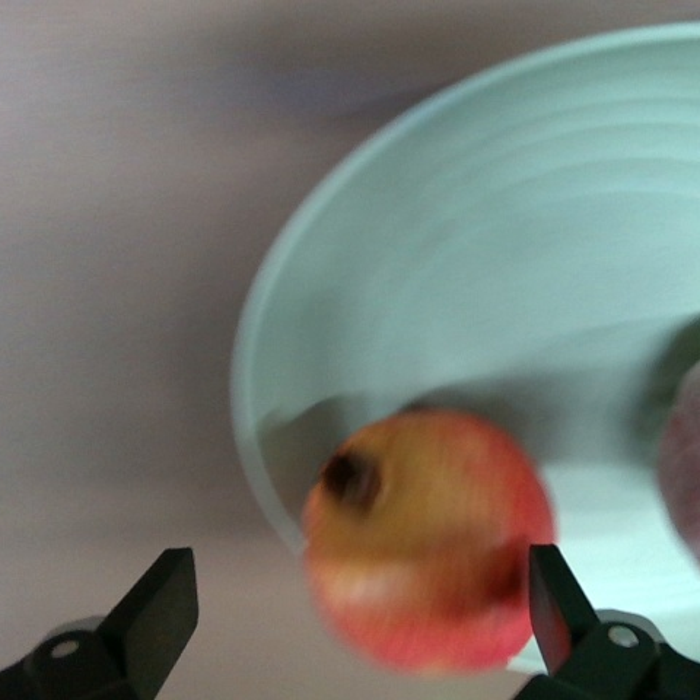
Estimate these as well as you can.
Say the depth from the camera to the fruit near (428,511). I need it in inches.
5.7
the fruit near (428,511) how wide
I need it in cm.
6.9
